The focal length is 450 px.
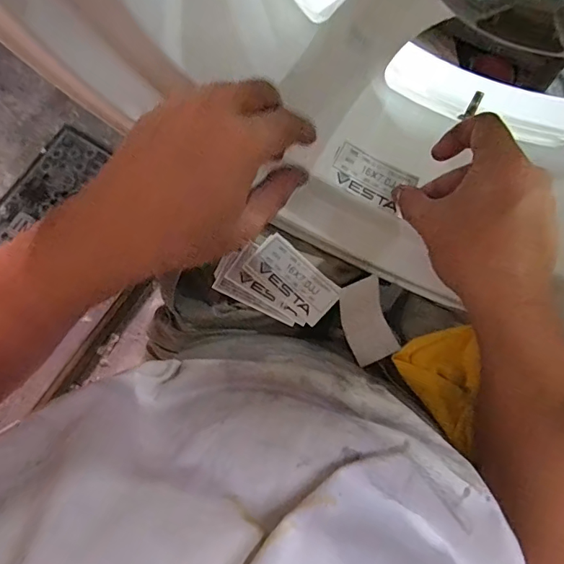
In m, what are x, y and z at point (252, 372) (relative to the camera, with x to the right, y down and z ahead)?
(-0.019, 0.056, 0.283)

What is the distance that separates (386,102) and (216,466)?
0.977 feet

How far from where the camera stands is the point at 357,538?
0.703ft

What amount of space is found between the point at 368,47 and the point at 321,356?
238 mm

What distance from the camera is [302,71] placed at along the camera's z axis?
0.336m

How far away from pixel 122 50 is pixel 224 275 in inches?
6.92

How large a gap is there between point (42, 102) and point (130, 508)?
1066 millimetres

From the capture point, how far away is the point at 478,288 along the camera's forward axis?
0.287m

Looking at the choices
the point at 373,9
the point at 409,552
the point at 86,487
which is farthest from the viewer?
the point at 373,9

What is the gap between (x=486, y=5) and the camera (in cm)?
24.3

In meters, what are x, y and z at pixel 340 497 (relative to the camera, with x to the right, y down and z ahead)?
(0.029, 0.108, 0.227)

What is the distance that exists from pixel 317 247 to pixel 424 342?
0.117 m

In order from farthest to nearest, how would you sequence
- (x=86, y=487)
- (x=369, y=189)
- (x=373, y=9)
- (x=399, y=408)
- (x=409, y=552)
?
(x=369, y=189)
(x=373, y=9)
(x=399, y=408)
(x=409, y=552)
(x=86, y=487)

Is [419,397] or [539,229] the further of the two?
[419,397]

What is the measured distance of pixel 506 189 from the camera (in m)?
0.279

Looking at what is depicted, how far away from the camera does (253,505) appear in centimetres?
23.0

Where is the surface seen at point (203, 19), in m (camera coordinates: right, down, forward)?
(-0.047, -0.158, 0.272)

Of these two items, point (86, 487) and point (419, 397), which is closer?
point (86, 487)

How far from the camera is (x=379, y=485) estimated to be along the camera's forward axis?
0.800 feet

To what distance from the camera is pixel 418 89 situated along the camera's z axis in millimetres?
367

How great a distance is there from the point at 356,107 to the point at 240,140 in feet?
0.535

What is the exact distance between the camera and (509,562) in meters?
0.245

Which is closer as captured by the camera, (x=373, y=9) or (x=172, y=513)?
(x=172, y=513)
